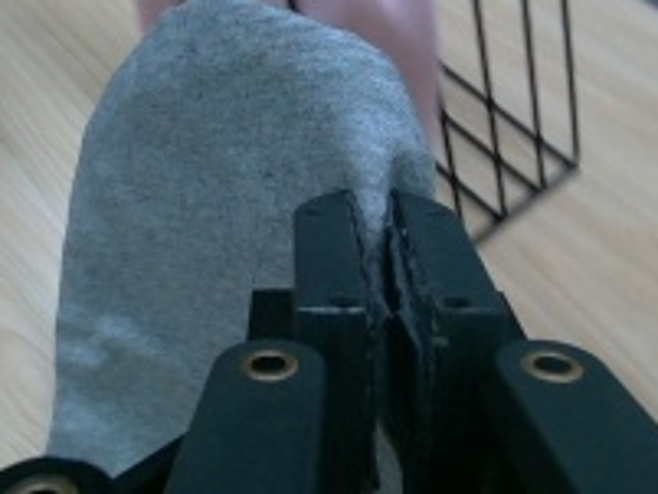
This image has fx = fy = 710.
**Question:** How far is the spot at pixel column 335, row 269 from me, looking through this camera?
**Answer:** Close to 86mm.

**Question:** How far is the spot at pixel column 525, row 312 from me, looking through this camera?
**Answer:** Close to 344mm.

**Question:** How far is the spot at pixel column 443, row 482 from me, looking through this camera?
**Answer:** Close to 79mm.

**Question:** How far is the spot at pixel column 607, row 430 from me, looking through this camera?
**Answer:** Close to 60mm.

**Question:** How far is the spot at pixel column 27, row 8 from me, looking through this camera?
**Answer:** Close to 448mm.

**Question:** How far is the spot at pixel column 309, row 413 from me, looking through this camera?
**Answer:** Close to 63mm.

